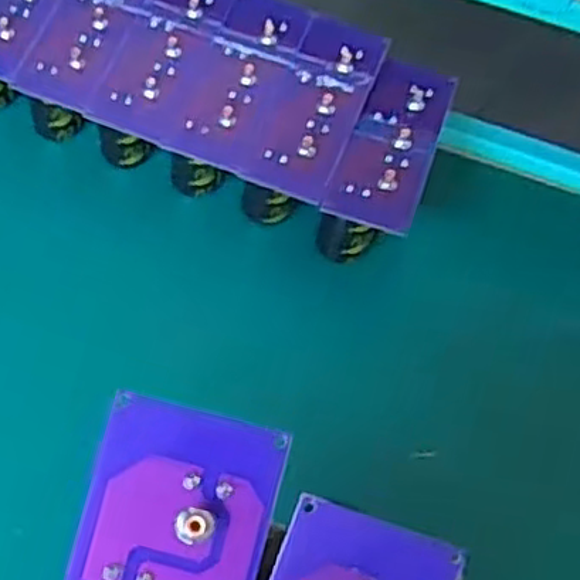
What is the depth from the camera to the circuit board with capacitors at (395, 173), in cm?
56.4
